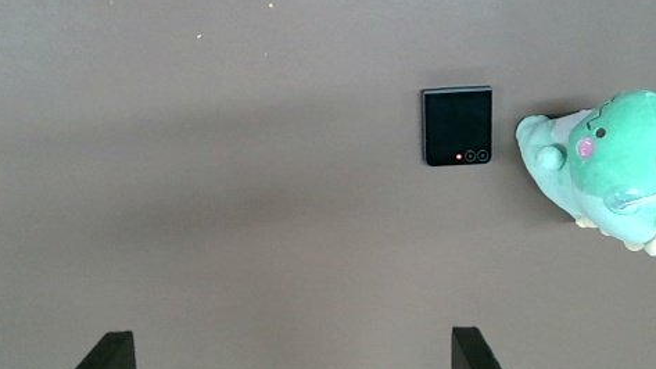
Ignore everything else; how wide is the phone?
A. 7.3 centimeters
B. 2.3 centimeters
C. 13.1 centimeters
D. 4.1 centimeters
A.
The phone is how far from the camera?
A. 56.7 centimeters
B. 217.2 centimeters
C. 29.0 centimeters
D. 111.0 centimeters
A.
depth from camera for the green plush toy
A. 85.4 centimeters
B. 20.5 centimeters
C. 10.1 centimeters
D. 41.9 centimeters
D.
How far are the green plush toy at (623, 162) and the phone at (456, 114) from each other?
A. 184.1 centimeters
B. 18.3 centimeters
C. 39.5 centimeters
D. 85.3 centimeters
B.
